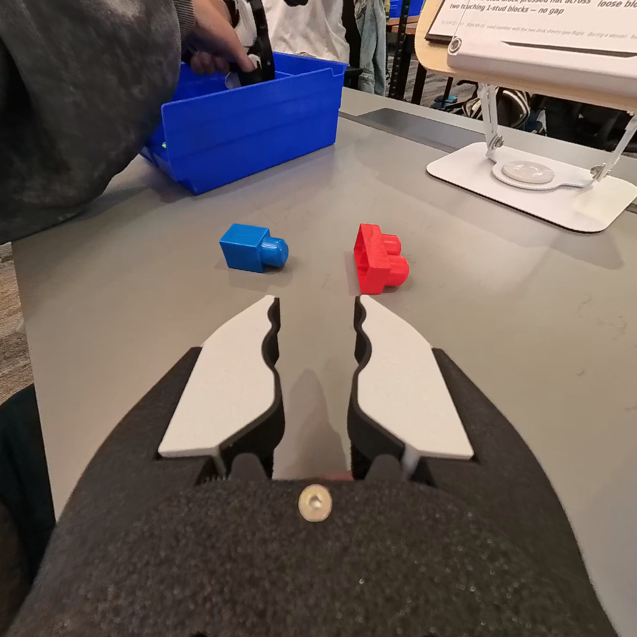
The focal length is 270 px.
Tell me how far into the scene the red two-stud block at [379, 258] sits, measured from the camera. Report lengths in millimetres. Return JSON.
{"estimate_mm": 224}
Need depth of the blue bin at [255, 131] from the camera. Report lengths in millimetres. Return JSON.
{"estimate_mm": 358}
Looking at this photo, what's the depth of the grey table at [482, 344]? Report lengths in millimetres. Return JSON.
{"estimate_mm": 206}
